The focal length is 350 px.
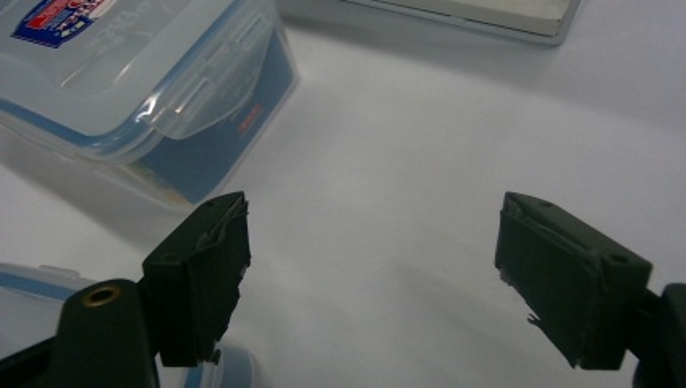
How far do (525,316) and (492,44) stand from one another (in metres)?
0.154

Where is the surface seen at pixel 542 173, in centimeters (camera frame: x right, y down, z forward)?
(9.3, -0.9, 16.2)

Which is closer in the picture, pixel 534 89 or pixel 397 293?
pixel 397 293

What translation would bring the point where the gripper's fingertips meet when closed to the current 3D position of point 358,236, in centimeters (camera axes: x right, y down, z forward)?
(-0.1, 1.4, 5.2)

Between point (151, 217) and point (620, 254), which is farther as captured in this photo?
point (151, 217)

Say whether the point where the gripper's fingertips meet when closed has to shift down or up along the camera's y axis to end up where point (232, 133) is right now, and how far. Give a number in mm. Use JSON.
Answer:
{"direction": "up", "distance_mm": 38}

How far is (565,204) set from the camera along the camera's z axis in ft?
0.504

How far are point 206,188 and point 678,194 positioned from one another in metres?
0.216

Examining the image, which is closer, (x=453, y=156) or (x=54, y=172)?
(x=453, y=156)

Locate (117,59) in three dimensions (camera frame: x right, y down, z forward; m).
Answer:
(-0.097, -0.058, 0.150)

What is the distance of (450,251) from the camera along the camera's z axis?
153 mm

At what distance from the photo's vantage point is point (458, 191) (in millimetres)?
166

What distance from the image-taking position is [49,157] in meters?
0.233

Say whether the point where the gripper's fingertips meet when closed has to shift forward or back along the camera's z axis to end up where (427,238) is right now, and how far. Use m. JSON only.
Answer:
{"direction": "forward", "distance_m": 0.045}

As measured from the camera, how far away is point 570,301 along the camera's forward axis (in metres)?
0.070

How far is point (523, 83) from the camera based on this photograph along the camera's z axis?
189mm

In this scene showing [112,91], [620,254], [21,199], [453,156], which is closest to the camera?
[620,254]

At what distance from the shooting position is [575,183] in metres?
0.157

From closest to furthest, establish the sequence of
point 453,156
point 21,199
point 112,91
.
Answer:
point 112,91 → point 453,156 → point 21,199

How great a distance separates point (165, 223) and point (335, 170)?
96 millimetres

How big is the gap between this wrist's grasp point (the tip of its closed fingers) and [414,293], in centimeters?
5.4

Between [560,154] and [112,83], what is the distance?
7.90 inches

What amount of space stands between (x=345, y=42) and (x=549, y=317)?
20.6 cm

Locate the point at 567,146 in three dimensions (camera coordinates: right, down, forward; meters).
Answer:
(0.107, -0.023, 0.167)

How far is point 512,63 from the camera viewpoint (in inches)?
7.76

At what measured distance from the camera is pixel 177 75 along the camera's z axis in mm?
140

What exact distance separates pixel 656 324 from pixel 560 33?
182mm
